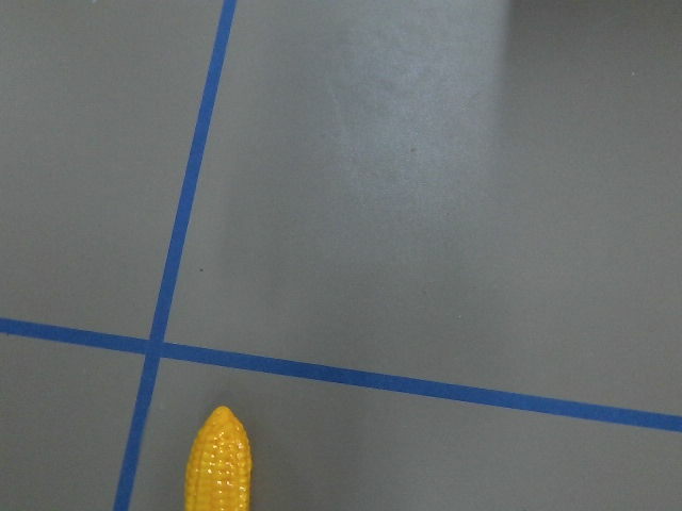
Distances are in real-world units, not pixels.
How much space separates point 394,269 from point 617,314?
152 millimetres

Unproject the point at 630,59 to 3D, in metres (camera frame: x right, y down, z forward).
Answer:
(0.217, -0.146, 0.367)

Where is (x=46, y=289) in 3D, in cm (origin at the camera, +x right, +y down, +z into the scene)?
(-20.6, 2.5, 34.3)

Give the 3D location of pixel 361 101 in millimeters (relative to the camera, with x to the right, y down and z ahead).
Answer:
(15, -113, 365)

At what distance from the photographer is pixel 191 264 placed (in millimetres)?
344

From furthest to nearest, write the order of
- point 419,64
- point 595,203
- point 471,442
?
point 419,64
point 595,203
point 471,442

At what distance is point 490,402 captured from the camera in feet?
1.055

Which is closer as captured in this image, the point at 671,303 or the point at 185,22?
the point at 671,303

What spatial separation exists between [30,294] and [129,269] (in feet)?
0.233

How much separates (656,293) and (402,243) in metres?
0.175

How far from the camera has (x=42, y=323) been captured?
338mm

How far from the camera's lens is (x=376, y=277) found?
33.9 centimetres

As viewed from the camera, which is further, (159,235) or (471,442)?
(159,235)

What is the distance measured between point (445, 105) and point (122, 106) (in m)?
0.242

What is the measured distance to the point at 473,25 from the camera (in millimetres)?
375

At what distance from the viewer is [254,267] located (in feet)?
1.124

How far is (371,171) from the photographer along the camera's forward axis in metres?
0.354

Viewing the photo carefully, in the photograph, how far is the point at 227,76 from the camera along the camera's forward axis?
0.371m

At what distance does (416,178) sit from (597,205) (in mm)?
128

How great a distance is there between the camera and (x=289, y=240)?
346mm

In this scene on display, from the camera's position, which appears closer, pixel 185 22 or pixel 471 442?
pixel 471 442

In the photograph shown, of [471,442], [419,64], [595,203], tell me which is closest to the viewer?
[471,442]

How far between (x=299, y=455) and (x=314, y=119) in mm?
234
